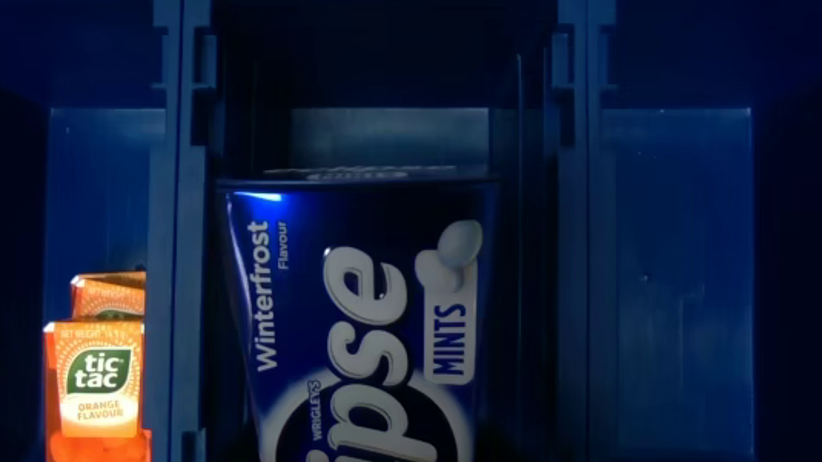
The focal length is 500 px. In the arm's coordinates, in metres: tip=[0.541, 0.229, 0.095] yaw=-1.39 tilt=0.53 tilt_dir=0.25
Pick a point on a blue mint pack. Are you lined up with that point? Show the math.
Blue mint pack: pixel (360, 241)
Going straight down, the gripper lands at: (384, 421)
Gap right in the image ≈ -0.002 m
Gap up in the image ≈ 0.032 m
Image right, in the arm's axes = (cos(yaw), sin(yaw)) = (cos(-1.39), sin(-1.39)) = (0.180, -0.984)
Image up, in the arm's axes = (-sin(yaw), cos(yaw)) = (0.984, 0.180)
Move = gap right × image right + gap up × image up = -0.002 × (0.180, -0.984) + 0.032 × (0.984, 0.180) = (0.031, 0.008) m
Target = tip + move = (0.541, 0.229) + (0.031, 0.008) = (0.572, 0.237) m
Length of the move = √(0.031² + 0.008²) = 0.032 m
Lined up (within 0.02 m)? 0.032 ≥ 0.02, so no
